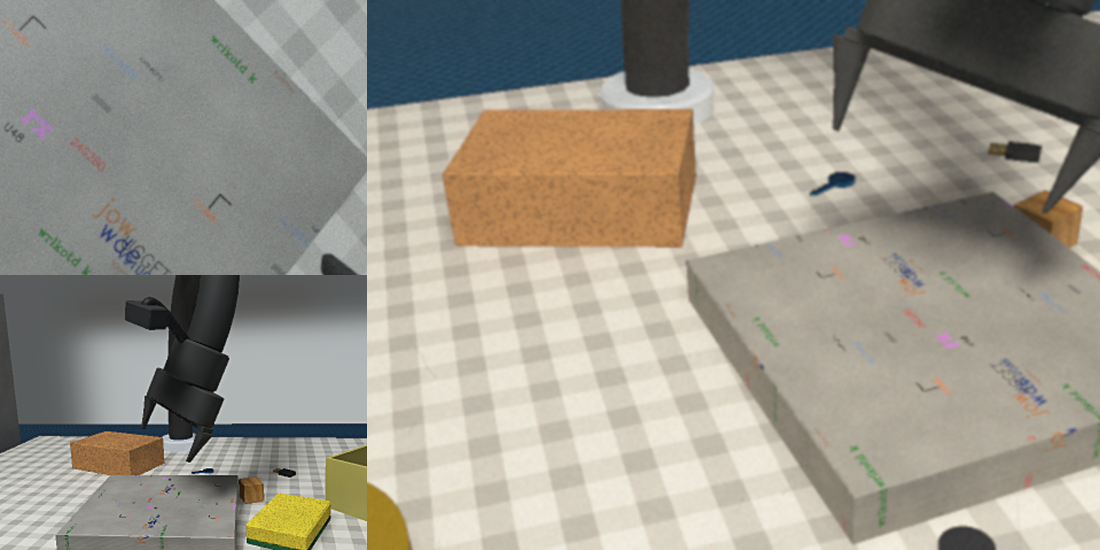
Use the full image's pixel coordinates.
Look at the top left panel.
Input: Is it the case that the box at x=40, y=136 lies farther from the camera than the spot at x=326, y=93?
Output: no
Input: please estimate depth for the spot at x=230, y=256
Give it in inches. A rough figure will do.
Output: 10 inches
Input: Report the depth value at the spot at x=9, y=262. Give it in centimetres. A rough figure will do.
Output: 21 centimetres
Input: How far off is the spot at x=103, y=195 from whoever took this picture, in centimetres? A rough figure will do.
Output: 22 centimetres
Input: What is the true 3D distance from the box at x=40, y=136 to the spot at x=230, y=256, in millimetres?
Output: 97 millimetres
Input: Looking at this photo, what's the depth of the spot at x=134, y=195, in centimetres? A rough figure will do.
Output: 23 centimetres
